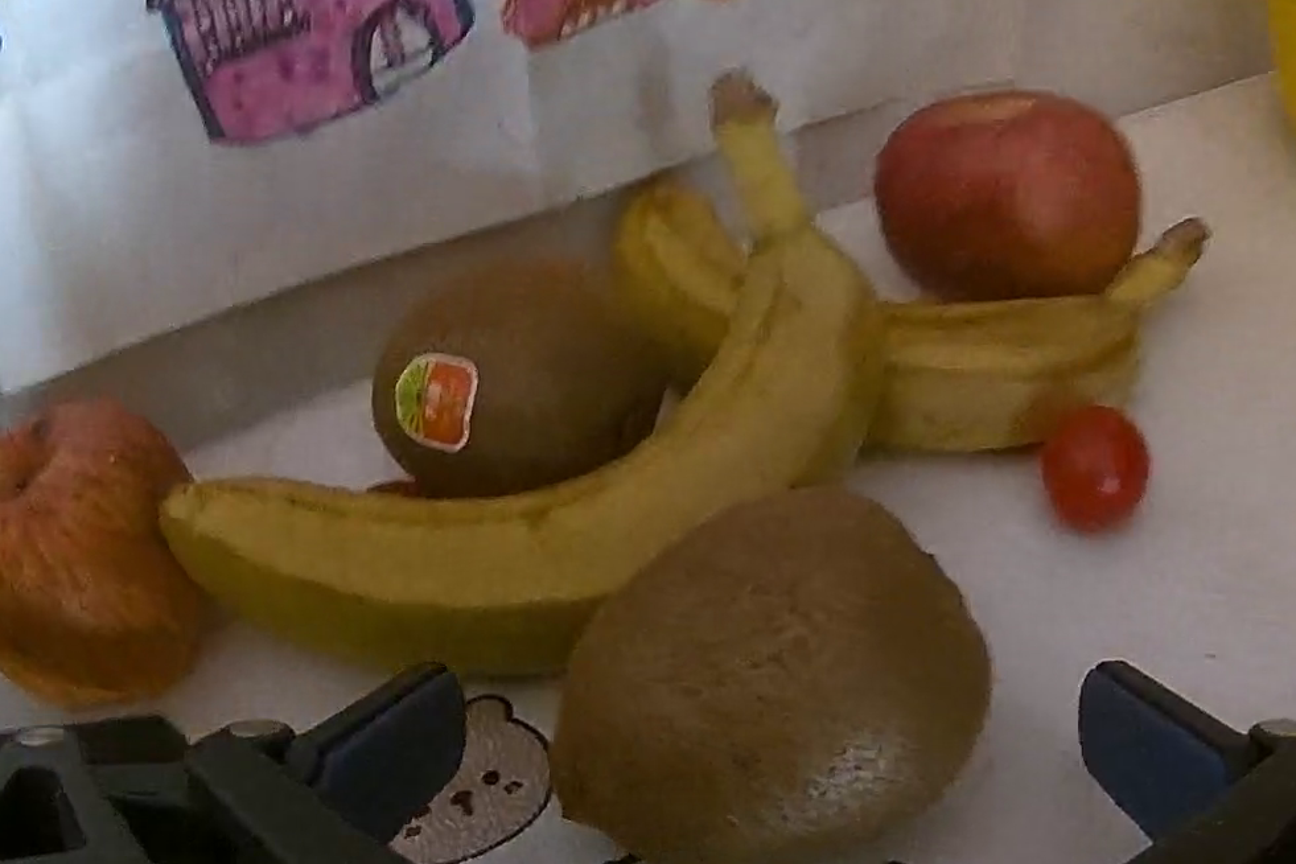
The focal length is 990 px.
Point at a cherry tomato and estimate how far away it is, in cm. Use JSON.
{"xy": [1093, 467], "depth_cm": 19.6}
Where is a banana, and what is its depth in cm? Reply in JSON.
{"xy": [523, 548], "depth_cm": 16.7}
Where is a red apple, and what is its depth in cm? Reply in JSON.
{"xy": [1006, 193], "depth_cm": 23.5}
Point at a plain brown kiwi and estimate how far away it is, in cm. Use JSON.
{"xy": [766, 679], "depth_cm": 13.1}
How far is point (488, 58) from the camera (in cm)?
23.3
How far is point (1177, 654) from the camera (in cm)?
17.7
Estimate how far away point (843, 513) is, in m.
0.149
